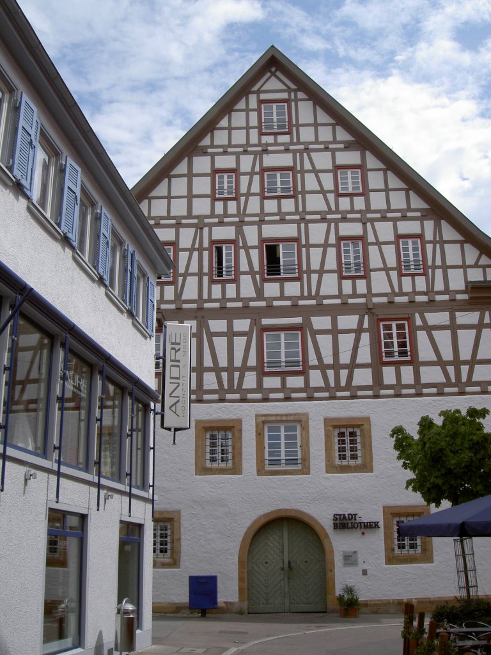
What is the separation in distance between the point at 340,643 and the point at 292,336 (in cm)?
972

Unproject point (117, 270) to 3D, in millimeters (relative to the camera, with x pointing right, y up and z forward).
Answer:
(-2249, 1009, 13750)

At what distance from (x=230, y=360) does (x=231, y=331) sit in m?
0.85

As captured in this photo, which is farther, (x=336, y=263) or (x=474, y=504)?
(x=336, y=263)

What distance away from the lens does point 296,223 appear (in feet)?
76.4

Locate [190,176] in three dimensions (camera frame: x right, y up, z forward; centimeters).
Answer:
(-168, 462, 2391)

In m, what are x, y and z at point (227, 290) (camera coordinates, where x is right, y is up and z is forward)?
(-0.53, 1.08, 22.59)

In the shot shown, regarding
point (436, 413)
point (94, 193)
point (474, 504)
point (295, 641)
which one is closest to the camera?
point (474, 504)

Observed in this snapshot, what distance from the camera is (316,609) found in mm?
20719

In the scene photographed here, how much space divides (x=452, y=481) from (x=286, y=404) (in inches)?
329

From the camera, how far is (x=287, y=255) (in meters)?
23.0

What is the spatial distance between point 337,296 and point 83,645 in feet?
45.2

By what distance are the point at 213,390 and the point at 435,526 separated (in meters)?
12.2

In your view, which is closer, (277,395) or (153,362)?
(153,362)

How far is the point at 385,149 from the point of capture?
23.6 meters

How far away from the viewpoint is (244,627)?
57.3 feet

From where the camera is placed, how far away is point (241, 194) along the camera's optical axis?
931 inches

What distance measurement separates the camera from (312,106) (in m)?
24.4

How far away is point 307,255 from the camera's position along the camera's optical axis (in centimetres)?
2288

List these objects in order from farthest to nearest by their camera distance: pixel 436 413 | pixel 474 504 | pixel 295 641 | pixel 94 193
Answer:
pixel 436 413 → pixel 295 641 → pixel 94 193 → pixel 474 504

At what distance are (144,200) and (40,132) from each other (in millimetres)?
13416

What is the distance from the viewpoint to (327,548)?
20.7 metres

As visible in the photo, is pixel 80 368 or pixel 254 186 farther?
pixel 254 186
